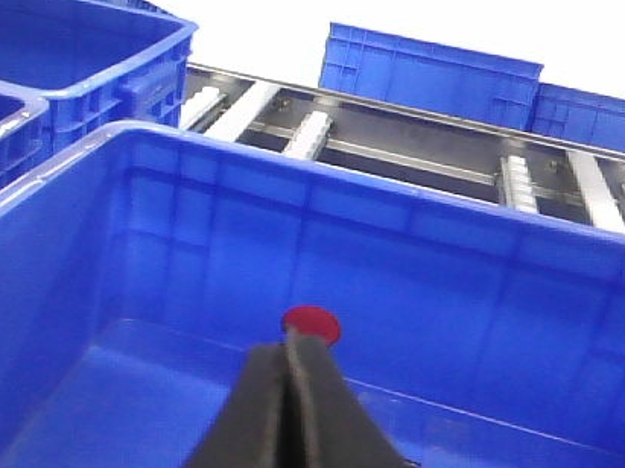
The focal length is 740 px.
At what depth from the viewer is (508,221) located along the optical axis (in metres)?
0.46

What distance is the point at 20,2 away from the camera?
0.77 metres

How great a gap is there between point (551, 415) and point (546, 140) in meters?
0.63

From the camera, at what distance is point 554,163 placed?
1.05 metres

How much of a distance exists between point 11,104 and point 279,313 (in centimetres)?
22.8

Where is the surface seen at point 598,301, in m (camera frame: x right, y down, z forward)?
(0.175, 0.041, 0.469)

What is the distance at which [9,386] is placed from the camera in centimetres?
40.8

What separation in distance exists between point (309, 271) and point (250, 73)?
58.2 cm

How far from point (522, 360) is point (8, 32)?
621mm

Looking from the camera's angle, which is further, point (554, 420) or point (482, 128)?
point (482, 128)

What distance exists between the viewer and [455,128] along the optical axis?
107.9 cm

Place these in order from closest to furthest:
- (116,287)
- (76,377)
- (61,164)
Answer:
(61,164) → (76,377) → (116,287)

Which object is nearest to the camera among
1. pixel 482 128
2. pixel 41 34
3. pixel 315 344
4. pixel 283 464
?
pixel 283 464

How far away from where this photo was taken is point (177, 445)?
0.45 meters

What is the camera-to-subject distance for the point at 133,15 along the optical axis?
74.3 centimetres

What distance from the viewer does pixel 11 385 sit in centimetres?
40.9

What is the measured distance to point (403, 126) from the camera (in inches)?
43.23

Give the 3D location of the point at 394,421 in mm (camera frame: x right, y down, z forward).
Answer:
(54, 123, 502)

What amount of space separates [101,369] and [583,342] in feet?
1.02

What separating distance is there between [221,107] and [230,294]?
561mm

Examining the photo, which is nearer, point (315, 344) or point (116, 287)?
point (315, 344)

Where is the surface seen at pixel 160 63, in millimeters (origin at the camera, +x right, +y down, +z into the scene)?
(-134, -151, 647)

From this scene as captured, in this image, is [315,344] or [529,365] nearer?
[315,344]
